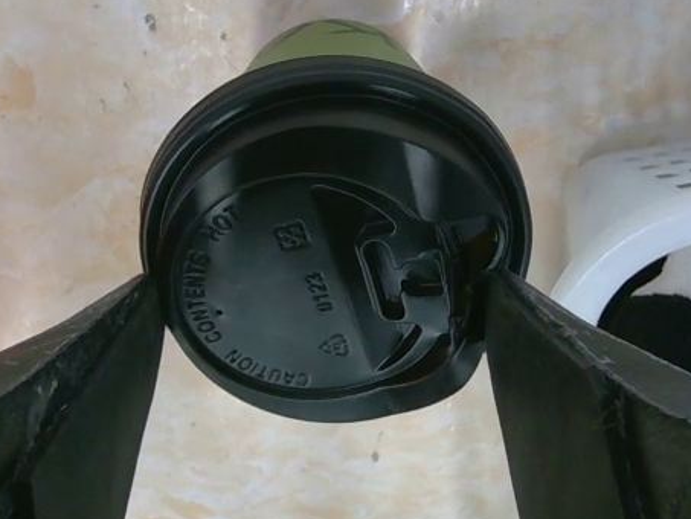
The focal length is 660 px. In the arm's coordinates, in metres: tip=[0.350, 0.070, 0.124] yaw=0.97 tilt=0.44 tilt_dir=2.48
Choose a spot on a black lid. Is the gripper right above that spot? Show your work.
Black lid: pixel (334, 194)
Going straight down, the gripper lands at: (324, 281)
Offset right in the picture ≈ 0.002 m
Offset up in the picture ≈ 0.027 m
Picture right, in the arm's axes = (cos(yaw), sin(yaw)) = (cos(0.97), sin(0.97)) = (0.565, 0.825)
Picture up, in the arm's axes = (-sin(yaw), cos(yaw)) = (-0.825, 0.565)
Move = offset right * picture right + offset up * picture up = 0.002 * (0.565, 0.825) + 0.027 * (-0.825, 0.565) = (-0.021, 0.017) m
New position = tip + move = (0.350, 0.070) + (-0.021, 0.017) = (0.329, 0.087) m
Distance to move = sqrt((-0.021)^2 + 0.017^2) = 0.027 m
Lined up (within 0.02 m)? 0.027 >= 0.02, so no
